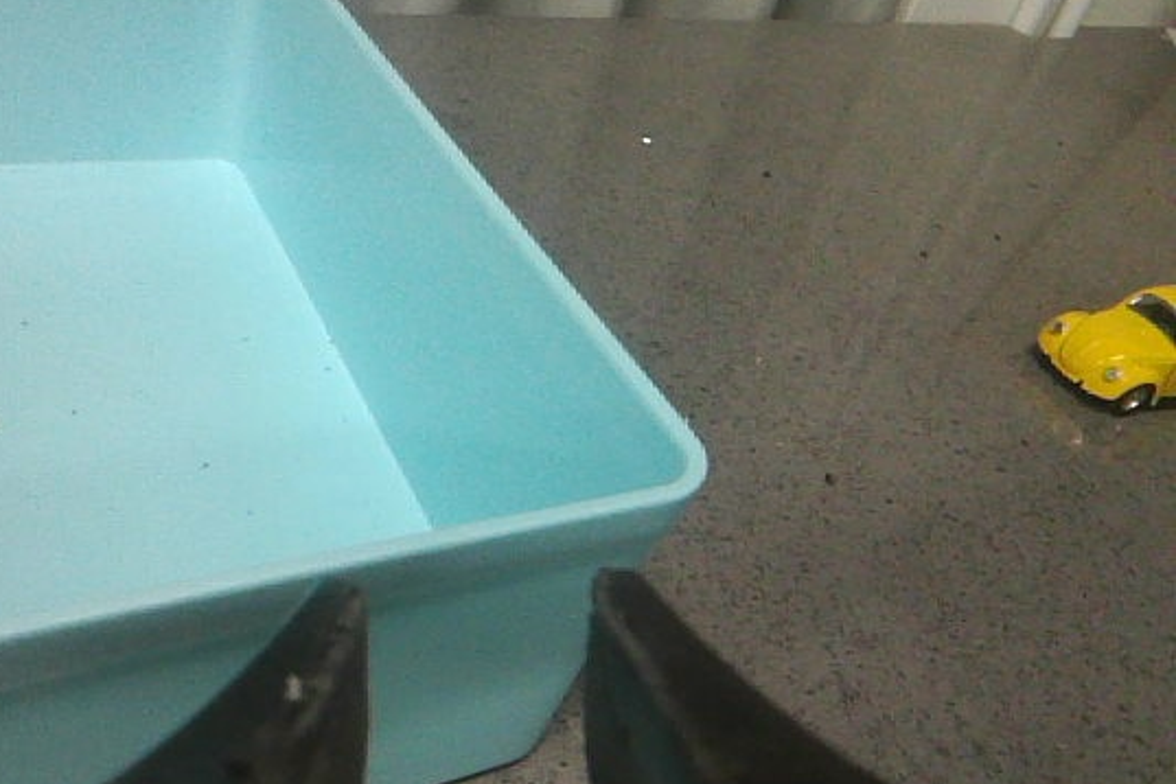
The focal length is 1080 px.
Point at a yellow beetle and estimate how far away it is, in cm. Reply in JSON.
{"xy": [1115, 353], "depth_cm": 45.7}
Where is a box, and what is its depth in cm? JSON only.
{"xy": [165, 331], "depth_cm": 36.3}
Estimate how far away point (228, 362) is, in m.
0.356
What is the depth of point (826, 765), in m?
0.074
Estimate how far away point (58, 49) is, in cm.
41.4
